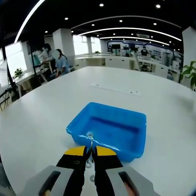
### What distance separates pixel (149, 149) from pixel (88, 116)? (Unit: centimetres) A rough figure will do.
Approximately 20 cm

### What distance separates the loose washers at (92, 178) from the counter at (40, 123)? (Unit: centimetres) A rough figure will do.
Approximately 26 cm

### What distance separates pixel (104, 121) from pixel (25, 127)? (Unit: centimetres) A rough figure will do.
Approximately 30 cm

### What distance separates pixel (64, 108) from pixel (128, 99)? (Unit: centimetres) A rough figure will do.
Approximately 28 cm

